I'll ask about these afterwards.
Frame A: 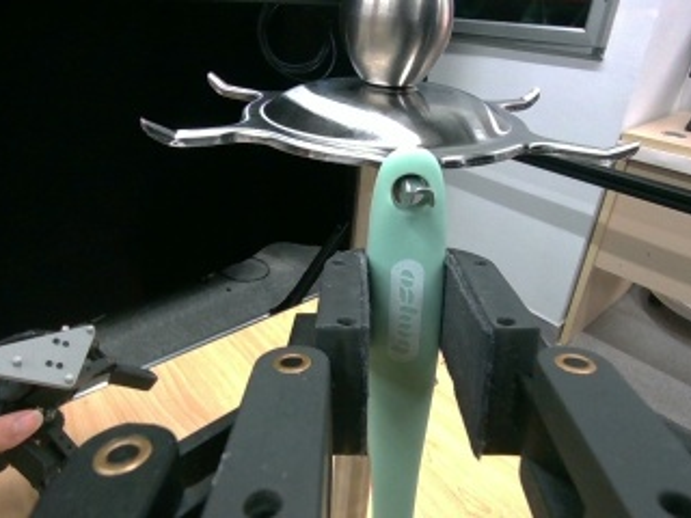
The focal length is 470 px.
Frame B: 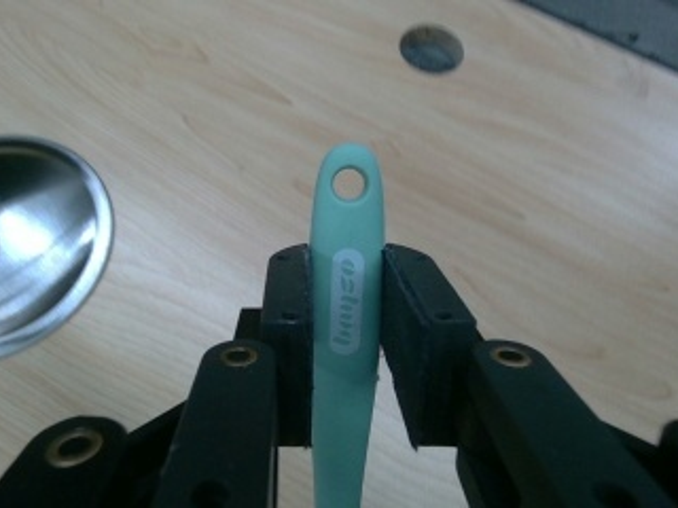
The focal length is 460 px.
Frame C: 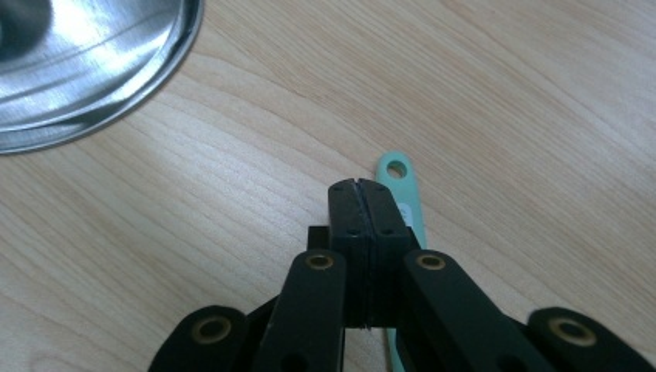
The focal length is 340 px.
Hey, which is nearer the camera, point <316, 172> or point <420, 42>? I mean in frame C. Point <316, 172>.
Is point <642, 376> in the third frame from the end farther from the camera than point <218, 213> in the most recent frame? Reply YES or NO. YES.
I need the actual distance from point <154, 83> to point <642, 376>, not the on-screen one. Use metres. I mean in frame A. Approximately 1.81 m.
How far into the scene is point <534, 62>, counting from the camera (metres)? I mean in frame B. Approximately 0.36 m.
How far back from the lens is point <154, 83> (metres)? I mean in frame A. Approximately 1.44 m.
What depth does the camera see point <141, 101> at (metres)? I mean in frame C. Approximately 0.14 m.
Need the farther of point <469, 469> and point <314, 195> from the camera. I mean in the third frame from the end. Point <314, 195>.
